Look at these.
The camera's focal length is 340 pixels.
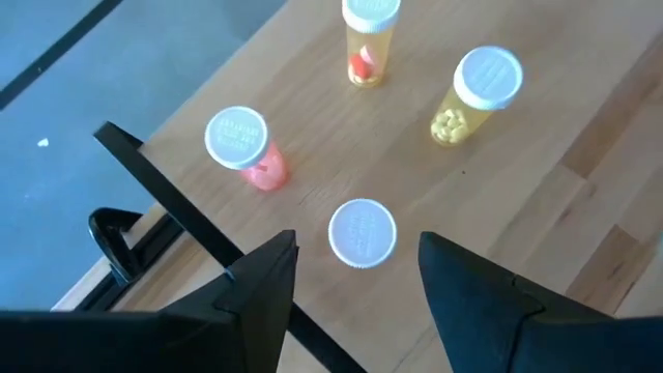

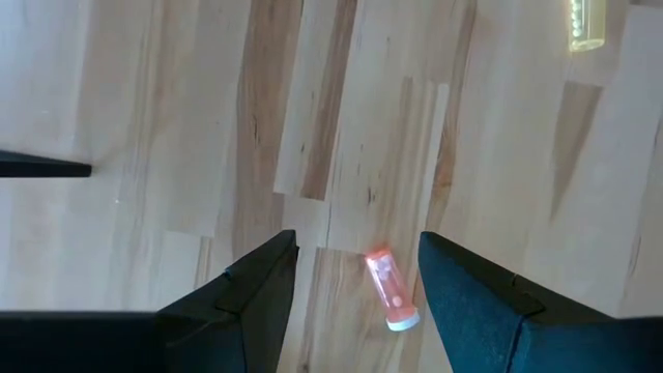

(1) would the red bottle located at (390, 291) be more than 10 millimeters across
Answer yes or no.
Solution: Yes.
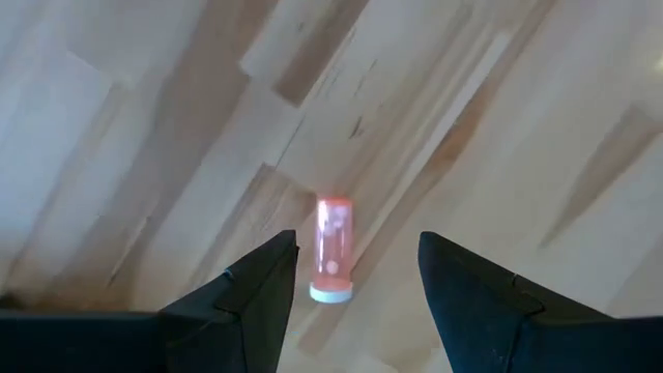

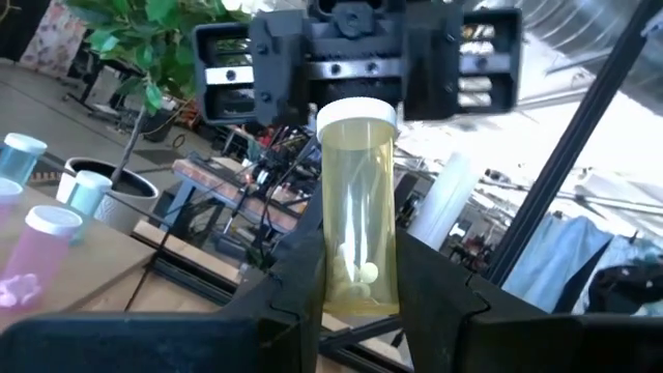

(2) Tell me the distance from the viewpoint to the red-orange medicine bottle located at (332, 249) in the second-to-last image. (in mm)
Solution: 221
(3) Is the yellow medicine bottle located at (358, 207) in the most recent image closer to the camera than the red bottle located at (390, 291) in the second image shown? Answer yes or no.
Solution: Yes.
